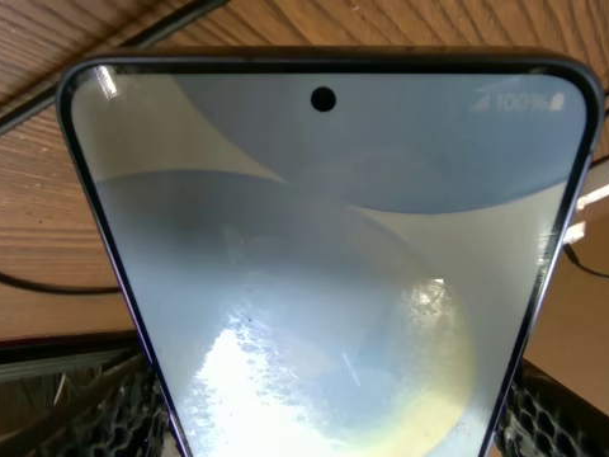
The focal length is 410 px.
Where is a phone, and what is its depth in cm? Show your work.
Pixel: (333, 188)
Edge pixels: (109, 251), (557, 251)
Size in the image = 557 - 109 = 448 px
Physical size ≈ 7.8 cm
Depth = focal length × physical size / size in the image = 410 × 7.8 / 448 = 7.1 cm
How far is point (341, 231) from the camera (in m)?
0.07
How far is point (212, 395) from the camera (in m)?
0.09
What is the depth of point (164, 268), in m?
0.07
